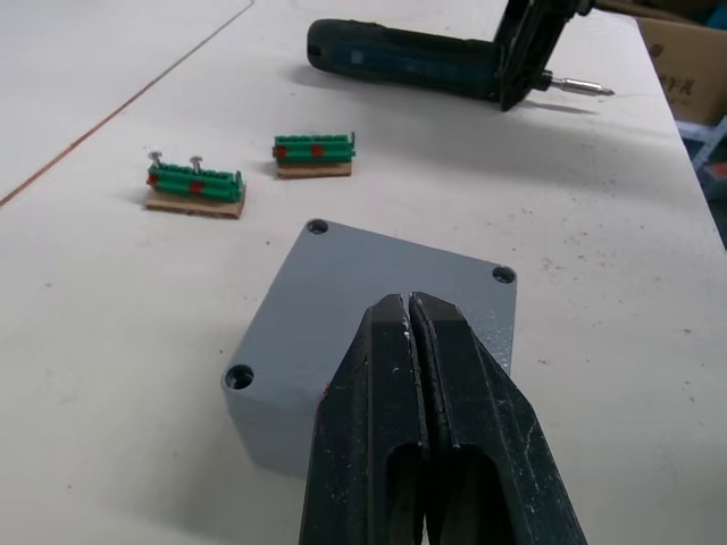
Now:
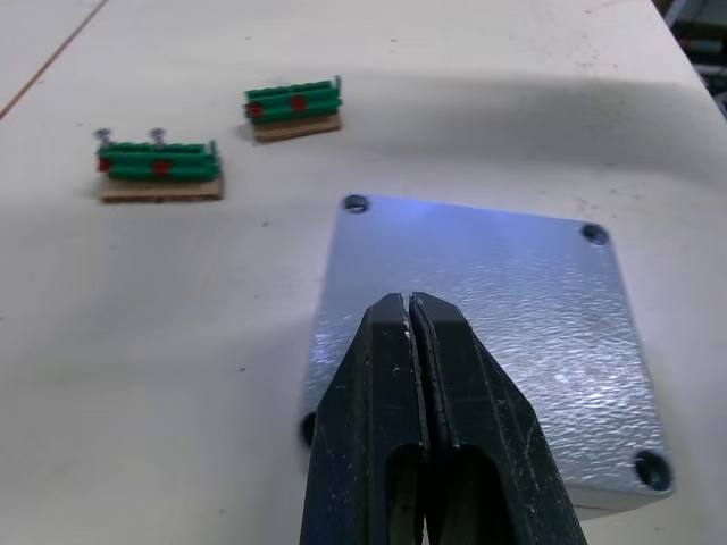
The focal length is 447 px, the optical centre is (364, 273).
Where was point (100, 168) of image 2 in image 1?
[149, 181]
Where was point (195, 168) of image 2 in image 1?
[222, 191]
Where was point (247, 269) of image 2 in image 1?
[244, 275]
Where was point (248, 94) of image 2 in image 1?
[277, 139]
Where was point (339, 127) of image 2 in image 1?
[349, 174]
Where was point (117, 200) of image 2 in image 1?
[157, 208]
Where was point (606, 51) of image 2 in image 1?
[608, 136]
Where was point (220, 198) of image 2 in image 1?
[238, 217]
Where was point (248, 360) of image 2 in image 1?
[227, 344]
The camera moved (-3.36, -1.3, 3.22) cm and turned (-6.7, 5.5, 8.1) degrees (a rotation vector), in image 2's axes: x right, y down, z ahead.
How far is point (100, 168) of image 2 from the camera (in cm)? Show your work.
Same point in image 1: (149, 181)
Lens distortion: small
Without the rotation = (149, 181) rotated by (6.7, -5.5, -8.1) degrees = (70, 156)
Parallax in x = 70 − 100 = -30 px
Pixels from centre = 70 − 364 = -294 px
Depth = (focal length × move right − pixels from centre × move ahead) ÷ parallax = (447 × (-3.36) − (-294) × 3.22) ÷ (-30) = (-1501.92 − (-946.68)) ÷ (-30) = -555.24 ÷ (-30) = 18.5 cm
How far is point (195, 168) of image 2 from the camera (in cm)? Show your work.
Same point in image 1: (222, 191)
Lens distortion: small
Without the rotation = (222, 191) rotated by (6.7, -5.5, -8.1) degrees = (154, 157)
Parallax in x = 154 − 195 = -41 px
Pixels from centre = 154 − 364 = -210 px
Depth = (focal length × move right − pixels from centre × move ahead) ÷ parallax = (447 × (-3.36) − (-210) × 3.22) ÷ (-41) = (-1501.92 − (-676.2)) ÷ (-41) = -825.72 ÷ (-41) = 20.1 cm
